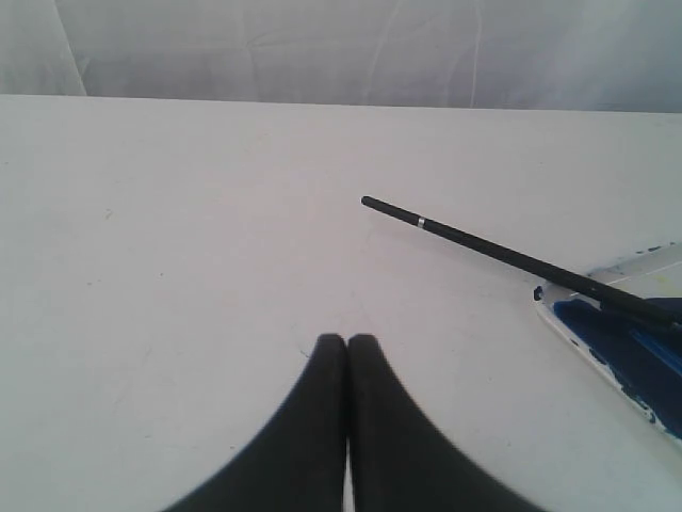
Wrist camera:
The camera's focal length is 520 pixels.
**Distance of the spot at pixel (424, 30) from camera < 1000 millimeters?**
yes

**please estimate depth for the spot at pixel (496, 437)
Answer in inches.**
11.4

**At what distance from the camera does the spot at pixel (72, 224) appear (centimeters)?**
47.5

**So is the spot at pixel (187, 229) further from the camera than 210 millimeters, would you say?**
yes

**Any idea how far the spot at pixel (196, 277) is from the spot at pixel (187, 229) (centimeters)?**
7.1

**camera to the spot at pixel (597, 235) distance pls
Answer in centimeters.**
45.5

